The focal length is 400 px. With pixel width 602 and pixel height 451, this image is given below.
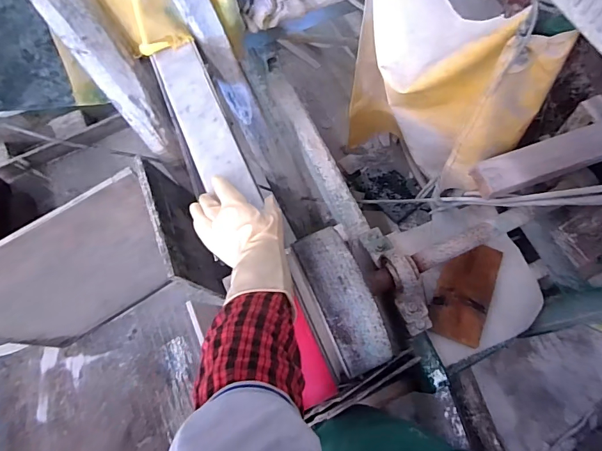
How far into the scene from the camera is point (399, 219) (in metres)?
1.460

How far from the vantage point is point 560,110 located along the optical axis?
1106 millimetres

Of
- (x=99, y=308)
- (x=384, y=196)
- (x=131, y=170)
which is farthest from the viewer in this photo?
(x=384, y=196)

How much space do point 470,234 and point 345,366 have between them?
0.357 metres

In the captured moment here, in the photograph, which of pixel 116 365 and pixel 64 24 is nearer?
pixel 64 24

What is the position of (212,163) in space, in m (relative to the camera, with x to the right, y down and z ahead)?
(-0.149, -0.108, 0.711)

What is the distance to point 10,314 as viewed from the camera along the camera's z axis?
3.337ft

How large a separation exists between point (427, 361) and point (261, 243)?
49.6cm

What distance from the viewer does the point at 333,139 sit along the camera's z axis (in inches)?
62.32

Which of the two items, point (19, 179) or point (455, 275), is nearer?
point (455, 275)

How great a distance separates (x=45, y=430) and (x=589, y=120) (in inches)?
63.64

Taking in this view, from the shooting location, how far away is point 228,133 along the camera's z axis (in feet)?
2.390

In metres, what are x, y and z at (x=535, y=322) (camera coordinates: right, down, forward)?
(0.524, 0.217, 0.841)

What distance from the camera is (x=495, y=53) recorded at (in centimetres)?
60.5

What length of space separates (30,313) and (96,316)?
22.8cm

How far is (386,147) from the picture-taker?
1596 millimetres

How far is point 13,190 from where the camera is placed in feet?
5.153

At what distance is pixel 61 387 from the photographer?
4.263ft

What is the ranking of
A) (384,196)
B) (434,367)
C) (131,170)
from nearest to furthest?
1. (434,367)
2. (131,170)
3. (384,196)

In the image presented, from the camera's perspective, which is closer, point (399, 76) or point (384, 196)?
point (399, 76)

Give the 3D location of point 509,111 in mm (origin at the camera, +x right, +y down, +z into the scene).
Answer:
(352, -191, 638)

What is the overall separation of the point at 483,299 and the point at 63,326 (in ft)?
3.765

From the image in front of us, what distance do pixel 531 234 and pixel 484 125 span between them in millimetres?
441
